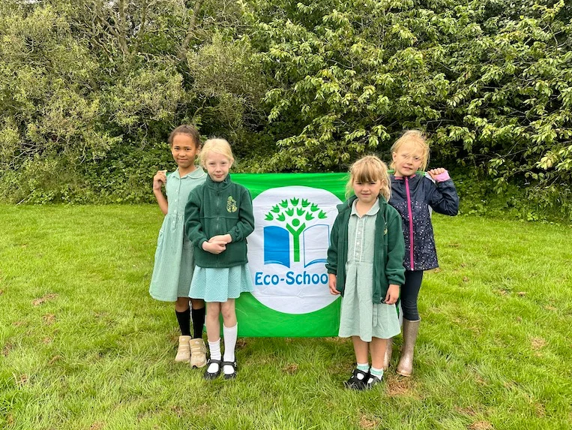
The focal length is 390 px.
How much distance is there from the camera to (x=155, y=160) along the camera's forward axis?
12737 millimetres

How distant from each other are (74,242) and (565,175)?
10.3 metres

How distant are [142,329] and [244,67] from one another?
383 inches

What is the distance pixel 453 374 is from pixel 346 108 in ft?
24.0

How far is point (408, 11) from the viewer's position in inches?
384

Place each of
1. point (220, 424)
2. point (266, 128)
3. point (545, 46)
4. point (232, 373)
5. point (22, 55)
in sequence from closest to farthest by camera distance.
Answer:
point (220, 424) → point (232, 373) → point (545, 46) → point (22, 55) → point (266, 128)

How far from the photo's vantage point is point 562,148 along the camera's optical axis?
7.61m

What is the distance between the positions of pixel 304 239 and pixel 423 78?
761 cm

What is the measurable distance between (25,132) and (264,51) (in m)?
7.37

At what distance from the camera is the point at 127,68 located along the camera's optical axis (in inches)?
480

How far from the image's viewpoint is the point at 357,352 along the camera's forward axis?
8.70 feet

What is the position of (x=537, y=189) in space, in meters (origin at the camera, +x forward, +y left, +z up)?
(8.84, -5.78, 0.59)

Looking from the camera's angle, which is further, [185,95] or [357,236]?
[185,95]

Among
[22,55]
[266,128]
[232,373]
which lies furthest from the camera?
[266,128]

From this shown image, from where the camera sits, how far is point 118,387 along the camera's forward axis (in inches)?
103

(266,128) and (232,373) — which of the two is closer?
(232,373)

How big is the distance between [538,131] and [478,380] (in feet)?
23.0

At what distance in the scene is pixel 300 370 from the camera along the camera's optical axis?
9.31 ft

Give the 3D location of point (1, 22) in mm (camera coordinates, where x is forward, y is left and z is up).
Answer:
(10739, 7899, 5338)

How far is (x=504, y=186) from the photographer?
9451 mm

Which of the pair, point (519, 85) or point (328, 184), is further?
point (519, 85)

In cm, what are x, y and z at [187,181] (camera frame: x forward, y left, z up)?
(281, 72, 24)

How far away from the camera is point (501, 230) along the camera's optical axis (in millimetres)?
7577
